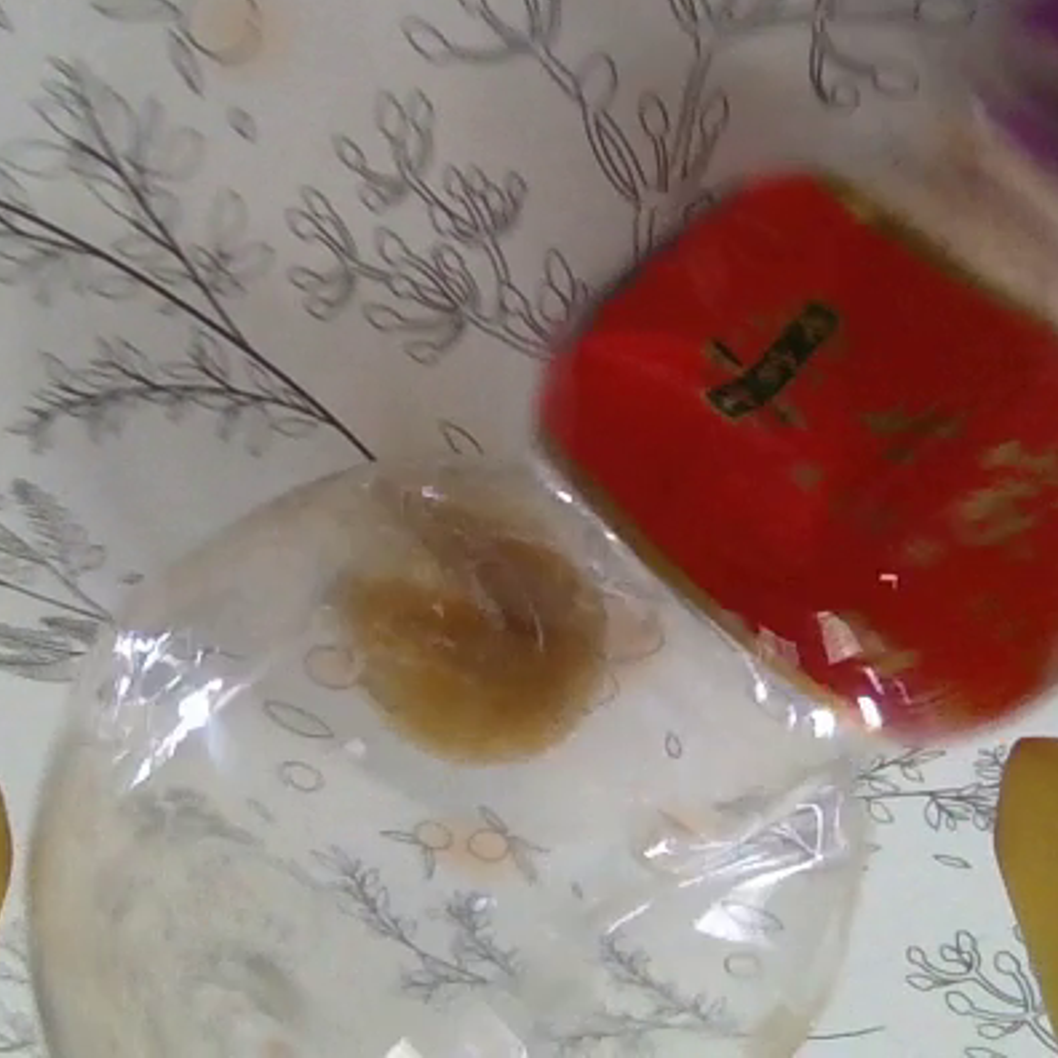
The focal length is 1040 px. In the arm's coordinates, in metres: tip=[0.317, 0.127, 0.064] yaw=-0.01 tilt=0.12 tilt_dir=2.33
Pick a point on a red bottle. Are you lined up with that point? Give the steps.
Red bottle: pixel (858, 343)
Where the gripper would land: (520, 536)
Error right in the picture ≈ 0.037 m
Error up in the picture ≈ 0.033 m
Picture right, in the arm's axes = (cos(yaw), sin(yaw)) = (cos(-0.01), sin(-0.01)) = (1.000, -0.010)
Picture up, in the arm's axes = (-sin(yaw), cos(yaw)) = (0.010, 1.000)
Move = error right * picture right + error up * picture up = 0.037 * (1.000, -0.010) + 0.033 * (0.010, 1.000) = (0.037, 0.033) m
Target = tip + move = (0.317, 0.127) + (0.037, 0.033) = (0.354, 0.160) m
Length of the move = sqrt(0.037^2 + 0.033^2) = 0.050 m
Lined up (within 0.02 m)? 0.050 >= 0.02, so no
